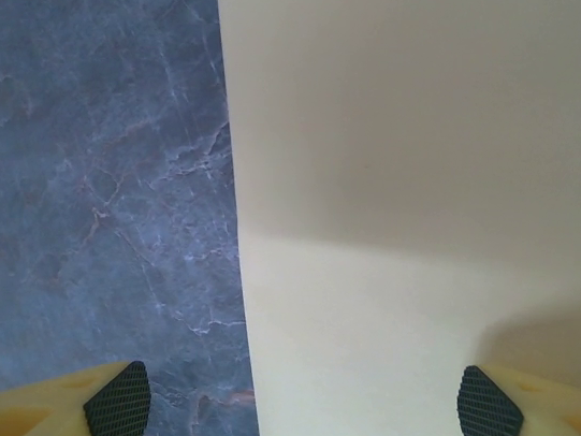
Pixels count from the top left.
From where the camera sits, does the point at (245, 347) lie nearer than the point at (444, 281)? no
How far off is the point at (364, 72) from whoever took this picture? 3.7 in
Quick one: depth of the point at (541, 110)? 2.9 in
